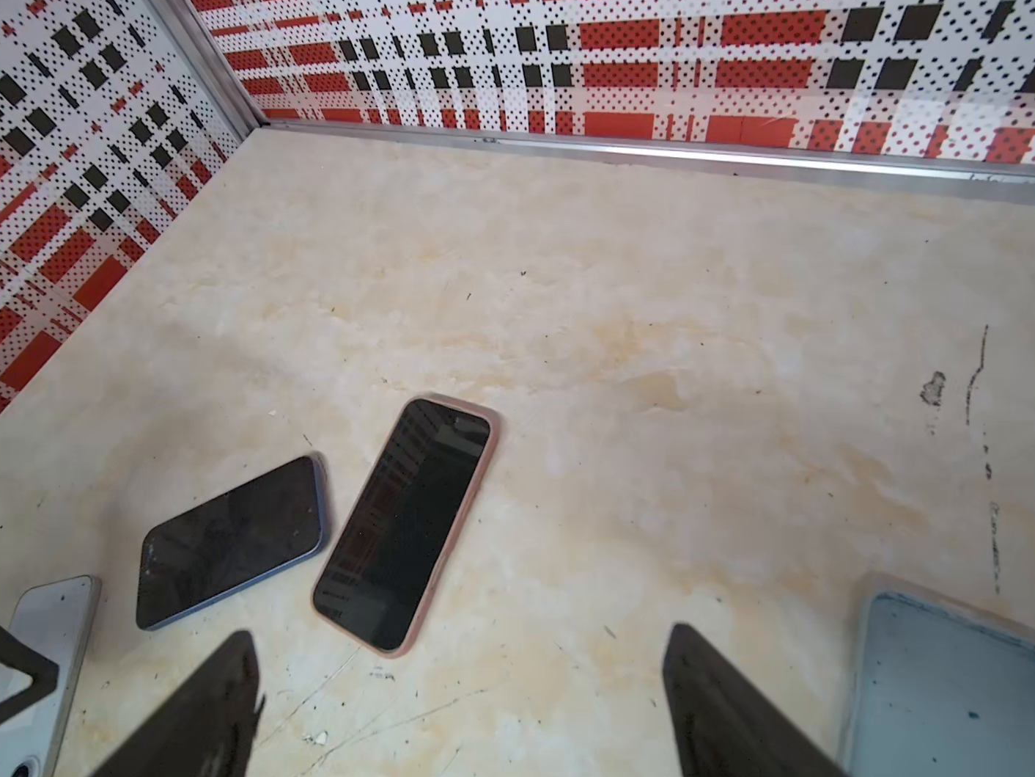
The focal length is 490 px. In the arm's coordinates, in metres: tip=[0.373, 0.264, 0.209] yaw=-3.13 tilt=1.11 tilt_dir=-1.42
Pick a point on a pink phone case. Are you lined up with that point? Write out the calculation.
Pink phone case: pixel (483, 413)
Spot straight below the gripper: (558, 721)
Error right in the picture ≈ -0.030 m
Error up in the picture ≈ 0.172 m
Picture right, in the arm's axes = (cos(yaw), sin(yaw)) = (cos(-3.13), sin(-3.13)) = (-1.000, -0.012)
Picture up, in the arm's axes = (-sin(yaw), cos(yaw)) = (0.012, -1.000)
Move = error right × picture right + error up × picture up = -0.030 × (-1.000, -0.012) + 0.172 × (0.012, -1.000) = (0.032, -0.172) m
Goal = tip + move = (0.373, 0.264) + (0.032, -0.172) = (0.405, 0.092) m
Distance to move = √(0.032² + (-0.172)²) = 0.175 m
Lined up (within 0.02 m)? 0.175 ≥ 0.02, so no
